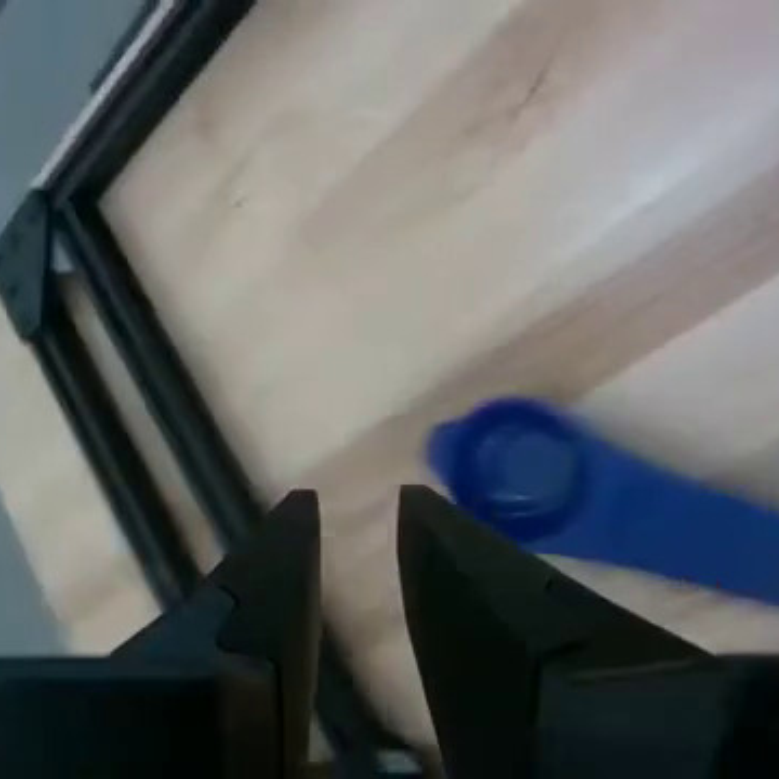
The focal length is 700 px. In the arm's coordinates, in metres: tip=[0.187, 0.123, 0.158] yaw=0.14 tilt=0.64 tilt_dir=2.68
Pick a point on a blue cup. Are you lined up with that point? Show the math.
Blue cup: at (609, 503)
Spot straight below the gripper: (558, 448)
Error right in the picture ≈ 0.018 m
Error up in the picture ≈ -0.018 m
Picture right, in the arm's axes = (cos(yaw), sin(yaw)) = (cos(0.14), sin(0.14)) = (0.990, 0.140)
Picture up, in the arm's axes = (-sin(yaw), cos(yaw)) = (-0.140, 0.990)
Move = error right · picture right + error up · picture up = 0.018 · (0.990, 0.140) + (-0.018) · (-0.140, 0.990) = (0.020, -0.015) m
Goal = tip + move = (0.187, 0.123) + (0.020, -0.015) = (0.207, 0.108) m
Length of the move = √(0.020² + (-0.015)²) = 0.025 m
Lined up (within 0.02 m)? 0.025 ≥ 0.02, so no
